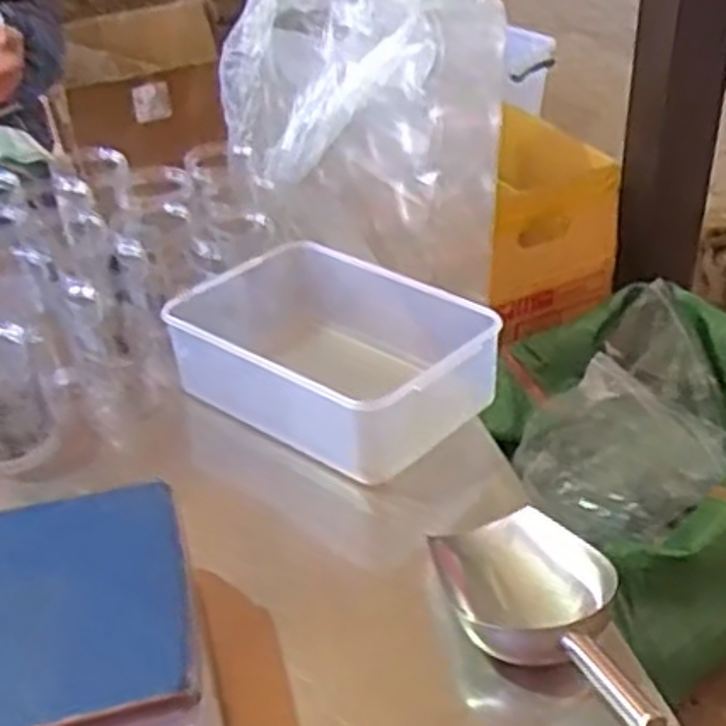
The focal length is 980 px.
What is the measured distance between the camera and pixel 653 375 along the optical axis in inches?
54.87

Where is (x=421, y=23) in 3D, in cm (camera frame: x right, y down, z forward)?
(7.1, -37.3, 115.7)

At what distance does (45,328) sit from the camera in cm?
94.4

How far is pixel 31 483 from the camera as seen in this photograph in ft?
2.89

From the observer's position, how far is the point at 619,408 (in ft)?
4.68

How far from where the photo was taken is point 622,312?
144.7 cm

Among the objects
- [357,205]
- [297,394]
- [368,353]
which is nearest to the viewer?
[297,394]

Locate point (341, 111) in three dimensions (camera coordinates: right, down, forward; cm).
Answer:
(-2.0, -30.2, 126.9)

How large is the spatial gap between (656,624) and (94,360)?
0.67 meters

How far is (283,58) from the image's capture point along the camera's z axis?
1447 millimetres

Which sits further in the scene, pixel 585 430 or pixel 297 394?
pixel 585 430

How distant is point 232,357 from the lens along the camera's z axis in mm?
891

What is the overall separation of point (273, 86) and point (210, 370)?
25.79 inches

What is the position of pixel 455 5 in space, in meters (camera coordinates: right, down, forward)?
(0.109, -0.391, 1.153)

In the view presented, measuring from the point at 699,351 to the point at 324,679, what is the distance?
888mm

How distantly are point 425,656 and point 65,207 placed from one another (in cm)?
70.6

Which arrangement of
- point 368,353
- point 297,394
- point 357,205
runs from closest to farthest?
1. point 297,394
2. point 368,353
3. point 357,205

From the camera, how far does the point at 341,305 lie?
43.35 inches

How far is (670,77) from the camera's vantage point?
1388 mm

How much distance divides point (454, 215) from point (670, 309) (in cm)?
35.1

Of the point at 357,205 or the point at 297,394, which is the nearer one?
the point at 297,394

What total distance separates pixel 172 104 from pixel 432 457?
5.369ft
